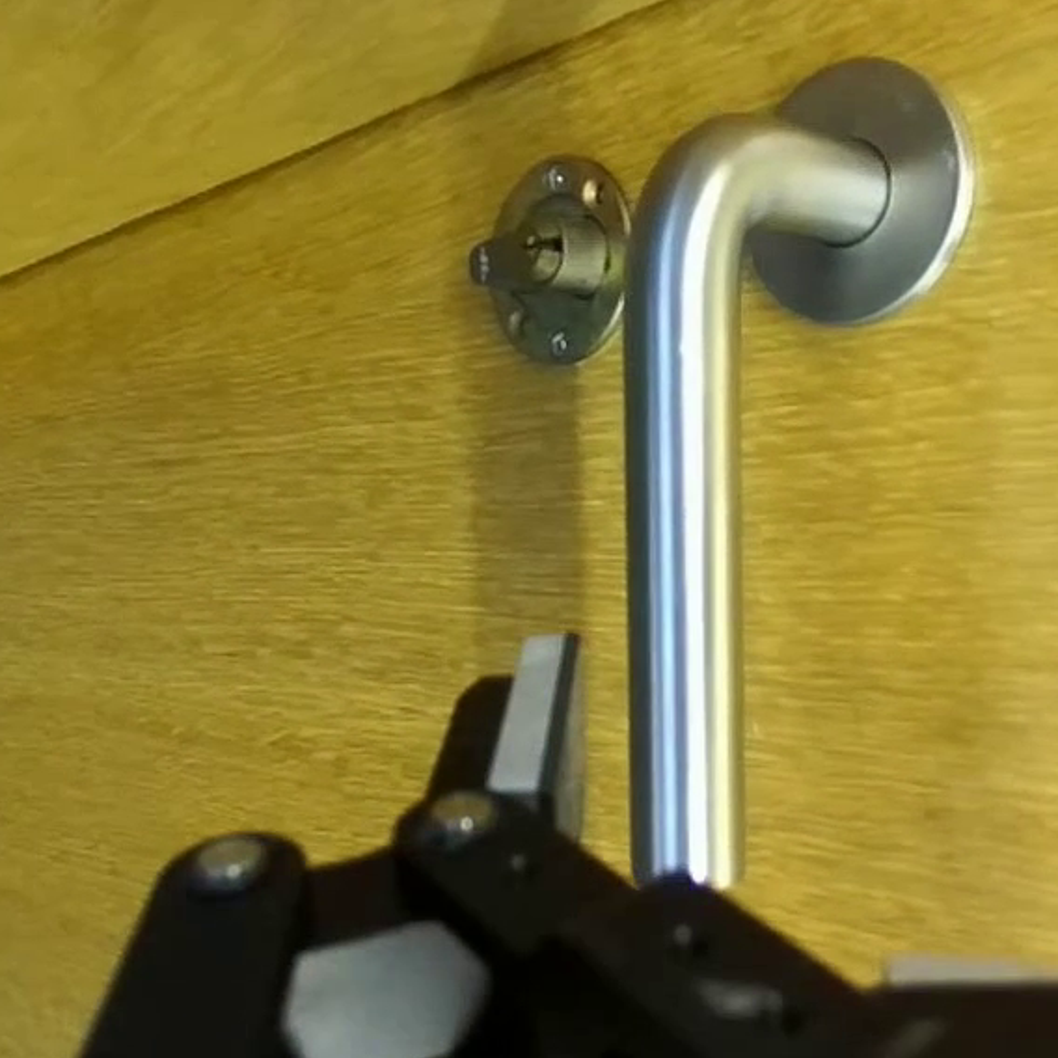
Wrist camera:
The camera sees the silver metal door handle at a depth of 0.232 m.
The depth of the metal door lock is 0.288 m.
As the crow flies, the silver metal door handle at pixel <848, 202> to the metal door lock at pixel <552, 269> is 0.079 m.
